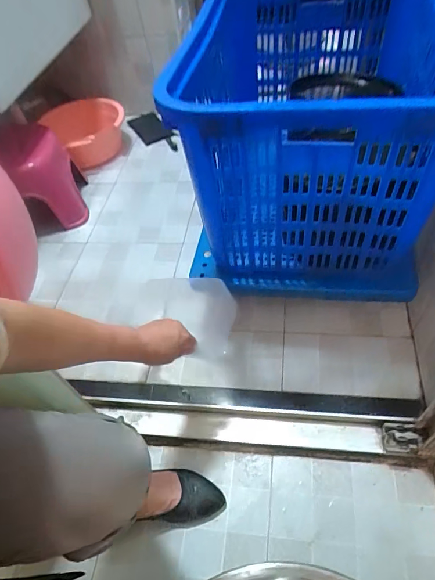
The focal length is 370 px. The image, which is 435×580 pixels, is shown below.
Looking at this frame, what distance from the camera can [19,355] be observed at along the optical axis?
420 mm

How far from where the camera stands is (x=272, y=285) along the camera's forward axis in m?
0.775

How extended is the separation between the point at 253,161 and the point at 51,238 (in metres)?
0.804

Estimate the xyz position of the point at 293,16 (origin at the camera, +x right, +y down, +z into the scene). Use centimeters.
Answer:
(18.0, -63.2, 94.2)

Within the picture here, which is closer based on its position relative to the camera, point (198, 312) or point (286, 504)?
point (286, 504)

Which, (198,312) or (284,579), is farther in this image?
(198,312)

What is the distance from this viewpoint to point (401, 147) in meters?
0.521

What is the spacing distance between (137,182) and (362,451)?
1096mm

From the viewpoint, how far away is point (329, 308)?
2.912 ft

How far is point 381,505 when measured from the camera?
615 mm

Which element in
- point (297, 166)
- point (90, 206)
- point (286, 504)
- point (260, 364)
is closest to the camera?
point (297, 166)

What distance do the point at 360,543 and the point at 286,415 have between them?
0.247 metres

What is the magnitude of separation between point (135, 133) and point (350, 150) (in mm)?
1308

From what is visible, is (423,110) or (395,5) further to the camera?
(395,5)

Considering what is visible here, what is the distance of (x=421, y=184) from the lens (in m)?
0.564

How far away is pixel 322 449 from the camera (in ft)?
2.195

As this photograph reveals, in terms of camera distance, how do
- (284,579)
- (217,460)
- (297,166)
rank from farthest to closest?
1. (217,460)
2. (297,166)
3. (284,579)

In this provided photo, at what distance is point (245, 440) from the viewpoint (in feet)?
2.298

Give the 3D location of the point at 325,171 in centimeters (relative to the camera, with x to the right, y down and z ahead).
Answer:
(16.5, -17.6, 58.1)

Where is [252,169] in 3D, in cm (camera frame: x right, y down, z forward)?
(5.5, -18.2, 59.6)

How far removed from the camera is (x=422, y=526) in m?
0.584

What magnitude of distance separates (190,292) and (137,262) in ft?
0.868

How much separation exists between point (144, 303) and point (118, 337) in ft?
1.369
